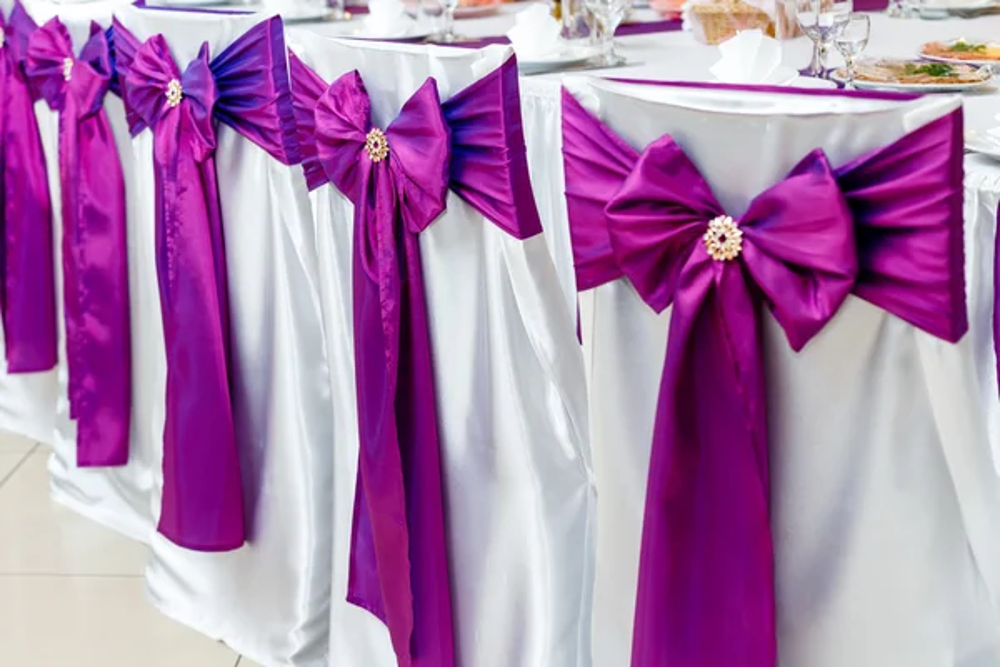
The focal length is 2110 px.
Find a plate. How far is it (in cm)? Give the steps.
Location: (915, 70)
Opposite edges: (830, 75), (992, 77)
Size in the image = √((992 − 830)² + (77 − 75)²) = 162 px
Actual size ≈ 24.0 cm
Depth = focal length × actual size ÷ size in the image = 2110 × 24.0 ÷ 162 = 312.6 cm
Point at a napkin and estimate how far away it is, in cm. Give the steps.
Location: (752, 60)
Opposite edges: (719, 52), (797, 72)
Size in the image = √((797 − 719)² + (72 − 52)²) = 81 px
Actual size ≈ 11.4 cm
Depth = focal length × actual size ÷ size in the image = 2110 × 11.4 ÷ 81 = 297.0 cm
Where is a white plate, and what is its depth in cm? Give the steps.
Location: (912, 87)
Opposite edges: (830, 77), (992, 82)
Size in the image = √((992 − 830)² + (82 − 77)²) = 162 px
Actual size ≈ 24.2 cm
Depth = focal length × actual size ÷ size in the image = 2110 × 24.2 ÷ 162 = 315.2 cm
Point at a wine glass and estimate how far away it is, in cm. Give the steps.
Location: (854, 42)
Opposite edges: (847, 85), (859, 14)
Size in the image = √((859 − 847)² + (85 − 14)²) = 72 px
Actual size ≈ 10.9 cm
Depth = focal length × actual size ÷ size in the image = 2110 × 10.9 ÷ 72 = 319.4 cm
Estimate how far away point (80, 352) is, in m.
4.042
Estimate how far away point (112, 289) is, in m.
3.988
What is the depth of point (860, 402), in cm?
259.8
